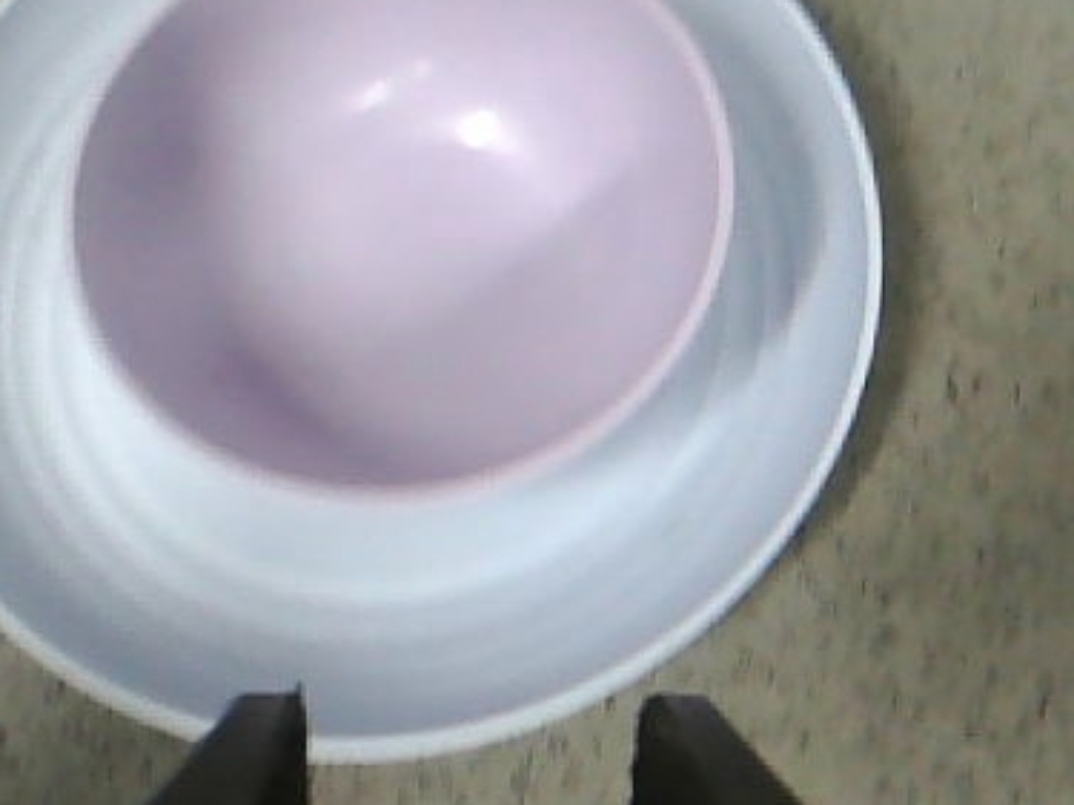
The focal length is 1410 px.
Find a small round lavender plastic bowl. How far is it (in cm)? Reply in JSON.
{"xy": [405, 176], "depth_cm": 33.0}
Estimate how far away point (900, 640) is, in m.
0.291
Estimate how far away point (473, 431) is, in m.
0.309
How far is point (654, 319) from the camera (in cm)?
28.8
